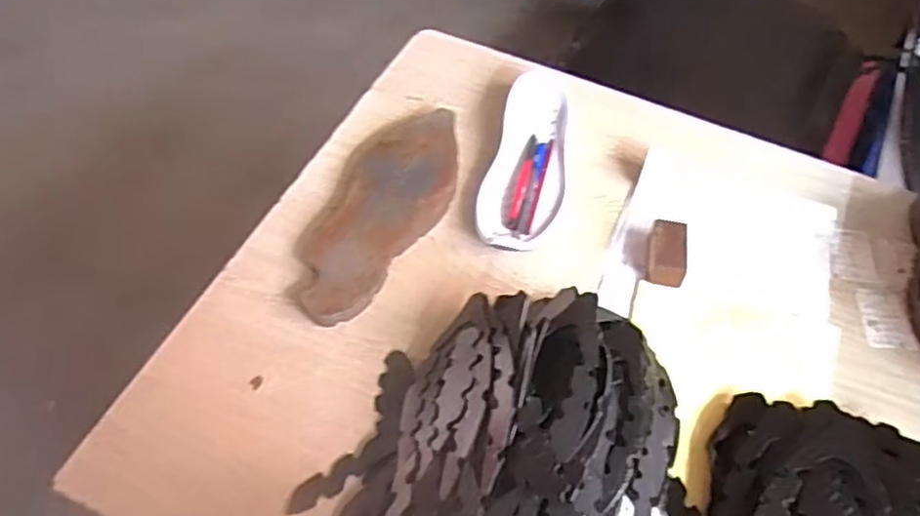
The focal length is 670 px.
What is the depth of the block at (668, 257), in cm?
72.7
